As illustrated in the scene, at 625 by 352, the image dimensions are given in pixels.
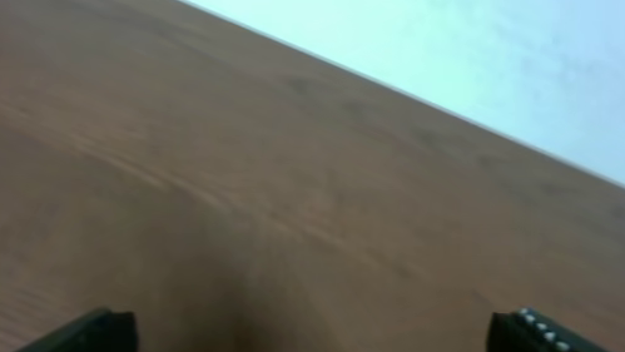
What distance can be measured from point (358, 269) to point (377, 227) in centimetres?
6.3

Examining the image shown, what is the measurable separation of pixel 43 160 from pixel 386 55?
0.467m

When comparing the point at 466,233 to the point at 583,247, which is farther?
the point at 583,247

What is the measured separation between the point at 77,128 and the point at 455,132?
0.499m

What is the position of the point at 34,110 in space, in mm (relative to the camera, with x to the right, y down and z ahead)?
(-260, -61, 381)

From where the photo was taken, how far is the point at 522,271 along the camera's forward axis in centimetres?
45.2

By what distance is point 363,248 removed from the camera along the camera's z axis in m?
0.398

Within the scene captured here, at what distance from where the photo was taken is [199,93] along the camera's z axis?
481mm

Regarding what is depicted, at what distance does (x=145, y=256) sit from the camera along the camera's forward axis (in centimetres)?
31.7

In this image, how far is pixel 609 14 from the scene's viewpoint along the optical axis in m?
0.531

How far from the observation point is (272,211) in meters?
0.392

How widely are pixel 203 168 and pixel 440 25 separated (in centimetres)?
39.4

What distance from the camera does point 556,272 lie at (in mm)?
471

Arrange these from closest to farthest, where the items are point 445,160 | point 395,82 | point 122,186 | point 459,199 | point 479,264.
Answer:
point 122,186 → point 479,264 → point 459,199 → point 445,160 → point 395,82

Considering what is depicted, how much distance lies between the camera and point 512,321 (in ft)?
0.277

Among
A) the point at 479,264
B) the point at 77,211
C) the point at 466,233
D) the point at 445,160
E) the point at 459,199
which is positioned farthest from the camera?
the point at 445,160

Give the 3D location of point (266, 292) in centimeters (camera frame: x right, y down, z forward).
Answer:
(-3.8, 9.5, 33.0)

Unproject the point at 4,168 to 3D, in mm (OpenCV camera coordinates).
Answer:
(-250, -6, 328)

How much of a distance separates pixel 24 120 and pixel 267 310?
279 millimetres

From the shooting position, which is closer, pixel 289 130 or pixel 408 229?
pixel 408 229

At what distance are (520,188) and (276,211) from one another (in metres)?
0.374

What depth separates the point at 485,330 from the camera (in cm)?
37.7

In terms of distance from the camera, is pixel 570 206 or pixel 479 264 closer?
pixel 479 264
